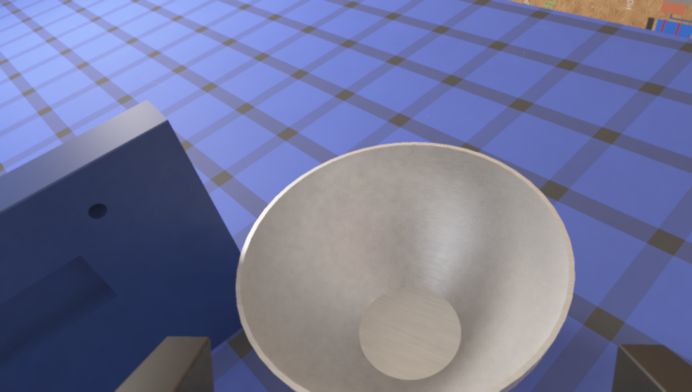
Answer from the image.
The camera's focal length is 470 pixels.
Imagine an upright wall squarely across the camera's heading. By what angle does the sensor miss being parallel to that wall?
around 44 degrees
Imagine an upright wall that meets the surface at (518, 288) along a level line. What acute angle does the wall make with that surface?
around 32 degrees
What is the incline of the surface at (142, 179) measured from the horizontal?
around 90 degrees
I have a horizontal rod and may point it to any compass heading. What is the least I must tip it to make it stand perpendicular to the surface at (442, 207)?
around 31 degrees
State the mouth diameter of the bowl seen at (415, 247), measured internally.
around 12 cm
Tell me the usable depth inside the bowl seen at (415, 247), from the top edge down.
around 6 cm
